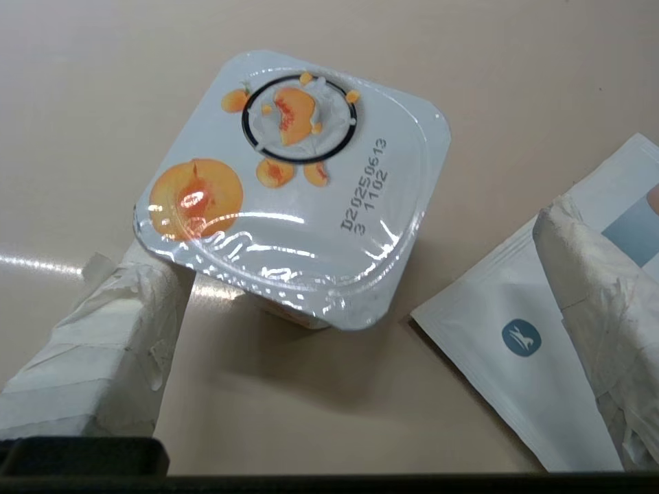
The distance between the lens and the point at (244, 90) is 11.5 centimetres.
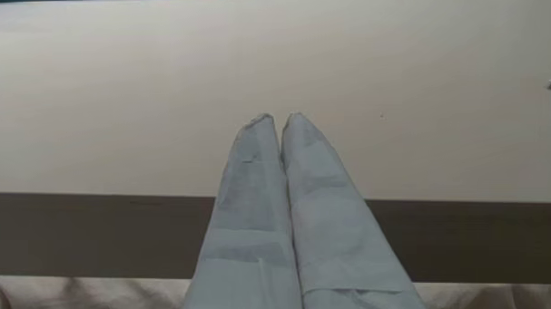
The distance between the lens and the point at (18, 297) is 68.2 centimetres.
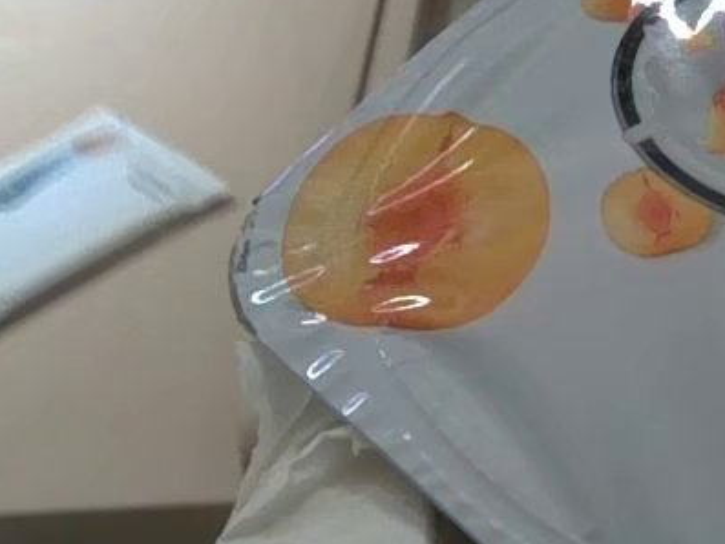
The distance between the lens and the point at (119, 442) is 40.1 centimetres.
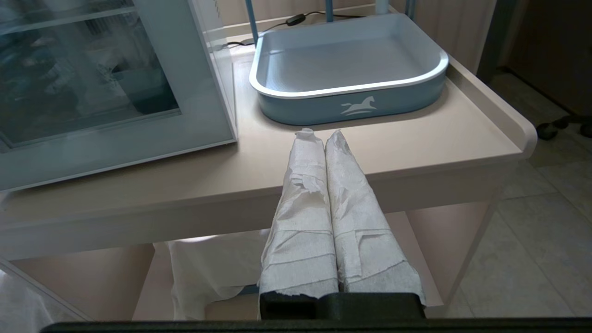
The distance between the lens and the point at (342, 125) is 49.0 centimetres.
